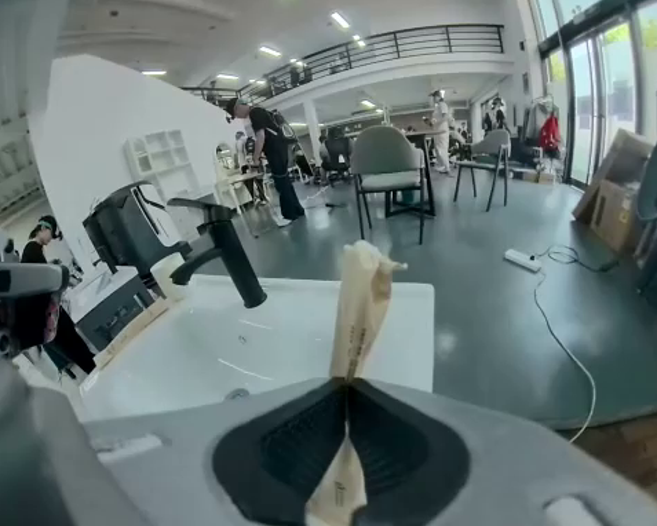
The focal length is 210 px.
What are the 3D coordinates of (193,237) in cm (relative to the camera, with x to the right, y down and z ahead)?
(-217.4, -42.3, 308.4)

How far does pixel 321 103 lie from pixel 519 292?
23.104 feet

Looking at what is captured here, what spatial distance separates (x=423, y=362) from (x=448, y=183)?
11.050 feet

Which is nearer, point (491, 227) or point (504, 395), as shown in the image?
point (504, 395)

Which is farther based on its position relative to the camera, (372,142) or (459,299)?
(372,142)

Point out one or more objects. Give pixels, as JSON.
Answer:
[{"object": "long beige paper-wrapped toothbrush", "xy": [358, 311]}]

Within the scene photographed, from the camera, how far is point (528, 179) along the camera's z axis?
2429 mm

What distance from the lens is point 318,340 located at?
269 mm

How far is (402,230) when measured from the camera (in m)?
1.646

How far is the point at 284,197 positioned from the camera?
2.415m

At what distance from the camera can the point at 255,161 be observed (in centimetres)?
211.4

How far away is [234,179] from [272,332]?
2.218 m

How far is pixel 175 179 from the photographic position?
3065mm

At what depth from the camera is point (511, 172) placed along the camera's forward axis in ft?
8.537

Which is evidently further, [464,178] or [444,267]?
[464,178]

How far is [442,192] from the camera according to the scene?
95.98 inches

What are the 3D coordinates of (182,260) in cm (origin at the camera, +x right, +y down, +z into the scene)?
(-35.4, -0.8, 45.6)

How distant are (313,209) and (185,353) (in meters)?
2.748
